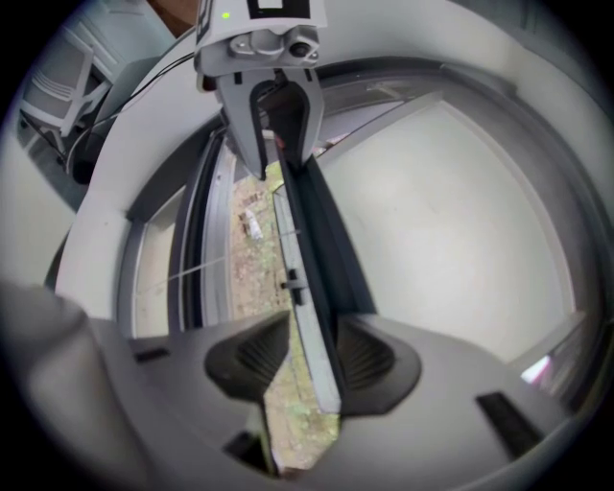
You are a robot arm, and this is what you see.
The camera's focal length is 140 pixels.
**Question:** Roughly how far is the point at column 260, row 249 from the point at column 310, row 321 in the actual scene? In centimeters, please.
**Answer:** About 149.0 centimeters, straight-line.

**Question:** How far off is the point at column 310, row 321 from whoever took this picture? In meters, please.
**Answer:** The depth is 0.404 meters.

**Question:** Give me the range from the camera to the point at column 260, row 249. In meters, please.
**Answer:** I'd estimate 1.752 meters.

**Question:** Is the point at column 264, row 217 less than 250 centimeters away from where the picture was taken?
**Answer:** Yes.

